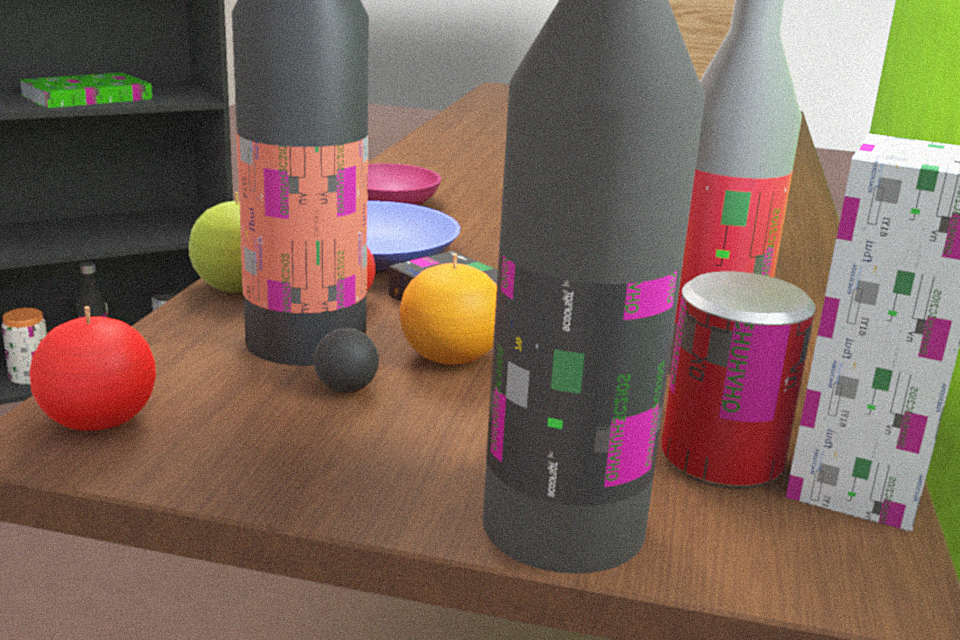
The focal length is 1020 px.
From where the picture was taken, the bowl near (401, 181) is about 1.12 metres away.
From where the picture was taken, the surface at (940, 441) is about 1.01 metres away.
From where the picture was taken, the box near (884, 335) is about 0.53 metres away.
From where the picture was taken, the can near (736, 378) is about 0.56 metres away.
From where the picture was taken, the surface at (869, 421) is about 0.55 metres away.
